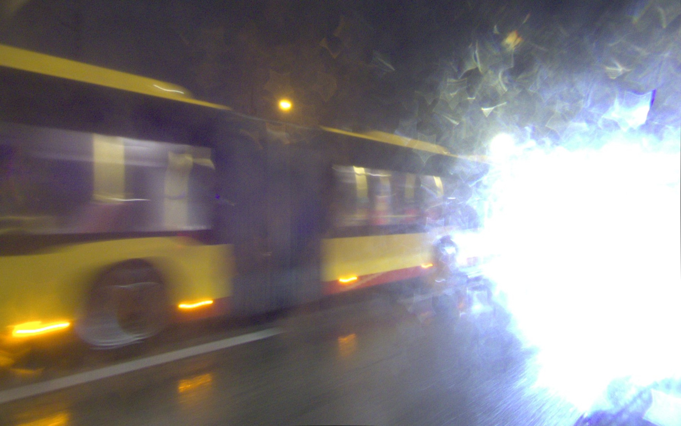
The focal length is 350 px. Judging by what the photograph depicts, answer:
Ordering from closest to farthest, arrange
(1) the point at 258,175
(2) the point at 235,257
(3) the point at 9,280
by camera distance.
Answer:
(3) the point at 9,280 < (2) the point at 235,257 < (1) the point at 258,175

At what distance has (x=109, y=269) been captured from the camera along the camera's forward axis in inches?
153

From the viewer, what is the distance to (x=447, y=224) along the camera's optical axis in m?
7.57

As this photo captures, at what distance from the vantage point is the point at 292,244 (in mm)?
5046

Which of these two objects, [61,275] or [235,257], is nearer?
[61,275]

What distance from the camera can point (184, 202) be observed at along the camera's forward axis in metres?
4.09

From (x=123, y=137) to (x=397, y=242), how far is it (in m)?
4.58

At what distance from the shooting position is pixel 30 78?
3271 millimetres

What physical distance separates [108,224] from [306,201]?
250 cm

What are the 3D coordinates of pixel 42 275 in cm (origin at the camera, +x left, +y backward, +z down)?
(270, -323, 58)

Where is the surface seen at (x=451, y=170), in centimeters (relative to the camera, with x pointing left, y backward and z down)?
(-257, -784, -81)

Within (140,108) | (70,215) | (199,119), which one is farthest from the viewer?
(199,119)

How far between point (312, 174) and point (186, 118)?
1.91 m

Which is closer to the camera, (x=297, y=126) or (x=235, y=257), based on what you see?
(x=235, y=257)

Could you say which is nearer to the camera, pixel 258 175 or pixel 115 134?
pixel 115 134

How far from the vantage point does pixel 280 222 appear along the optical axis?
4912mm

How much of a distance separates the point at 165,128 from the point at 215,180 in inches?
30.2

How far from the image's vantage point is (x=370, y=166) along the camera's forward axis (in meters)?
6.05

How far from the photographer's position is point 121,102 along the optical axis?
362cm

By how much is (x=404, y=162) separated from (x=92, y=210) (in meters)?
5.21

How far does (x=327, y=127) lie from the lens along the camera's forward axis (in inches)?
216

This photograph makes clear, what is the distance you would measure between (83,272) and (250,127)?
2440 mm

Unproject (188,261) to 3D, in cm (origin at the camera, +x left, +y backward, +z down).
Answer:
(169, -405, 58)
